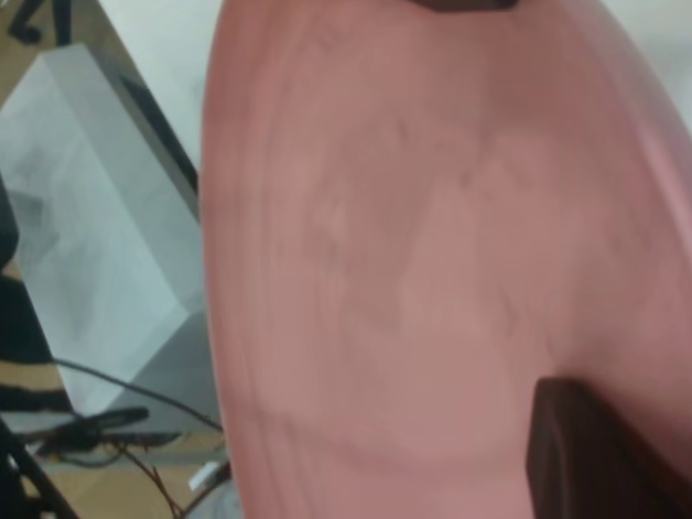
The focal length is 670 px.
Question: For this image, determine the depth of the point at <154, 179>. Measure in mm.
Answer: ~1147 millimeters.

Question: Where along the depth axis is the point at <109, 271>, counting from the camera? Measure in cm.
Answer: ~112.6 centimeters.

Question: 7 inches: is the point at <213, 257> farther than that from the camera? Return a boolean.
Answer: True

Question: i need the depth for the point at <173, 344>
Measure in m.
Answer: ~1.028 meters.

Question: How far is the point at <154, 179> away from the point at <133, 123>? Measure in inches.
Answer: ~6.0 inches.

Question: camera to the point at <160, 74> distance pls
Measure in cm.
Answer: ~50.8 centimeters.

